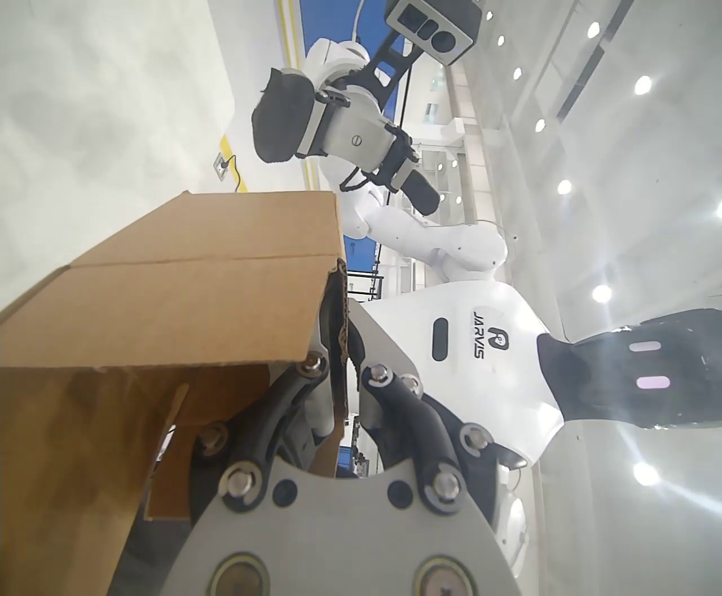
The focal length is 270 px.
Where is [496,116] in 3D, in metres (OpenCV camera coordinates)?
(3.045, -3.735, 5.203)

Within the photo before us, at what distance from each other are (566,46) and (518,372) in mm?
6049

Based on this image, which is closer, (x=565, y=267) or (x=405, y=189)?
(x=405, y=189)

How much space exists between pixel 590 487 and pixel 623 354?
14.828 ft

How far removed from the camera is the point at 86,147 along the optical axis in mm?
272

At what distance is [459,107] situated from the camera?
5.601m

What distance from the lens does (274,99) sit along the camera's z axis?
16.7 cm

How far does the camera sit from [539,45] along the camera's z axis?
4109 mm

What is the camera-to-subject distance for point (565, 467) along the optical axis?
352.8 centimetres

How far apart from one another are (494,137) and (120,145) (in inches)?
262.74

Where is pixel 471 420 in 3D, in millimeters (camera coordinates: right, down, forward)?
(169, 157, 356)

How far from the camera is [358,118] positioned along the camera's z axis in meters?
0.216

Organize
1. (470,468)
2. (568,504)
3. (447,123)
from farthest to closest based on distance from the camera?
(447,123) > (568,504) > (470,468)

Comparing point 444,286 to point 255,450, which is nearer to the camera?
point 255,450

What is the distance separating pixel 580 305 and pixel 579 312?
9.5cm

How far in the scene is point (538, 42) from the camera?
161.81 inches

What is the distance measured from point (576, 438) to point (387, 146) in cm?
488.7

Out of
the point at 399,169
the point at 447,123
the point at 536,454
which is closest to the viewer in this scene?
the point at 399,169

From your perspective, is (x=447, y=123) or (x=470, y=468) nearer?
(x=470, y=468)

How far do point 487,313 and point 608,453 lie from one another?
4390 mm

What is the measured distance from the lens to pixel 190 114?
437 millimetres

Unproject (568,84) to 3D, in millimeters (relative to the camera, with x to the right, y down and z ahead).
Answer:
(3357, -3271, 3692)

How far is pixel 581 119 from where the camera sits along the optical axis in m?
3.604
